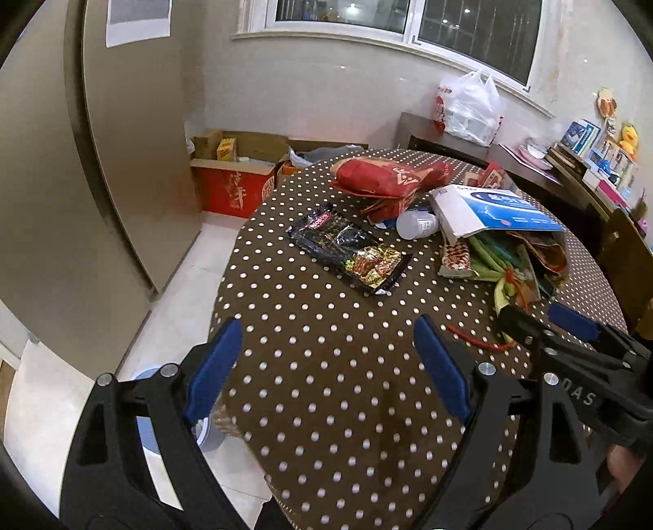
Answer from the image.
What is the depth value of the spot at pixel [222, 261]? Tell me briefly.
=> The depth of the spot at pixel [222, 261] is 41.0 inches.
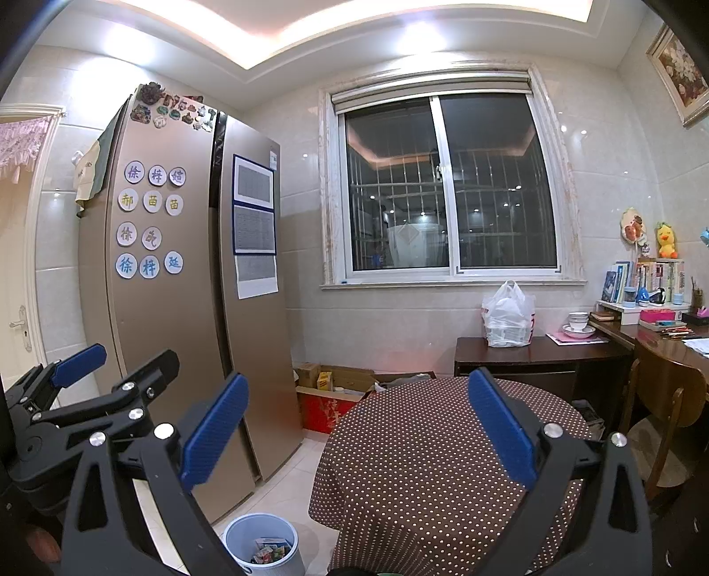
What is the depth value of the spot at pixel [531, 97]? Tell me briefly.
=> The depth of the spot at pixel [531, 97] is 44.2 inches.
